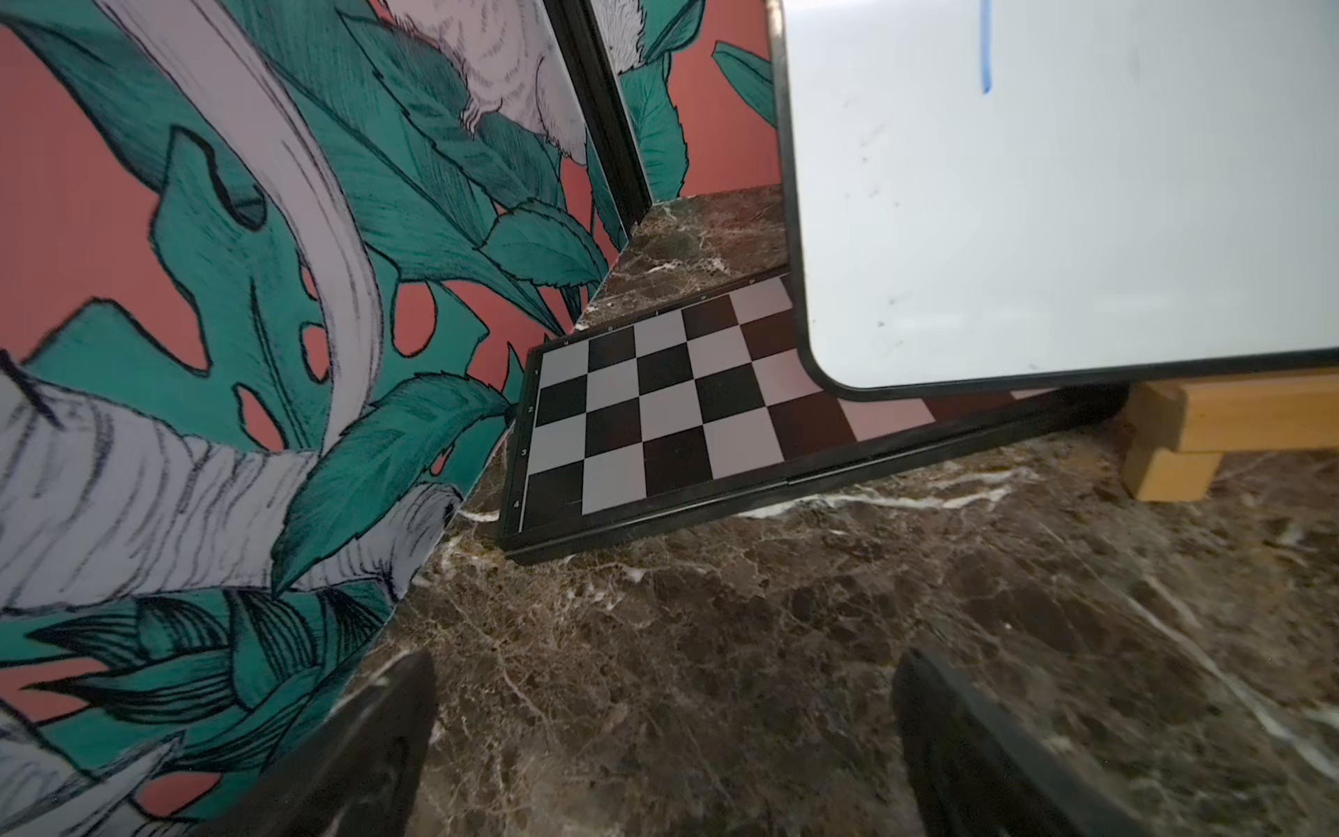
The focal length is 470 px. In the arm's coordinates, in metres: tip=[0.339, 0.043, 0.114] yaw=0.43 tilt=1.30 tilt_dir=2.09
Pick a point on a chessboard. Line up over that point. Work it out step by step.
Chessboard: pixel (652, 413)
Where the gripper would land: (743, 781)
Gap right in the image ≈ -0.023 m
Gap up in the image ≈ 0.142 m
Image right, in the arm's axes = (cos(yaw), sin(yaw)) = (cos(0.43), sin(0.43)) = (0.909, 0.417)
Image up, in the arm's axes = (-sin(yaw), cos(yaw)) = (-0.417, 0.909)
Move = gap right * image right + gap up * image up = -0.023 * (0.909, 0.417) + 0.142 * (-0.417, 0.909) = (-0.080, 0.119) m
Target = tip + move = (0.339, 0.043) + (-0.080, 0.119) = (0.259, 0.162) m
Length of the move = sqrt((-0.080)^2 + 0.119^2) = 0.143 m
Already lined up (within 0.02 m)? 0.143 >= 0.02, so no
